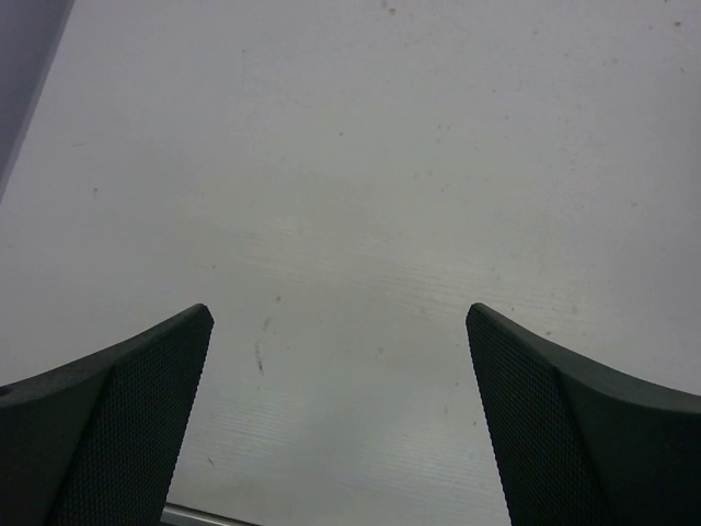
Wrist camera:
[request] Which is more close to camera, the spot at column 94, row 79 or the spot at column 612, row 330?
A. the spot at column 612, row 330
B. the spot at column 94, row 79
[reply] A
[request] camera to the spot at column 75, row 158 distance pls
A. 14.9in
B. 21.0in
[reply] A
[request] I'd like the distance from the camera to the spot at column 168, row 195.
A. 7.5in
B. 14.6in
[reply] B
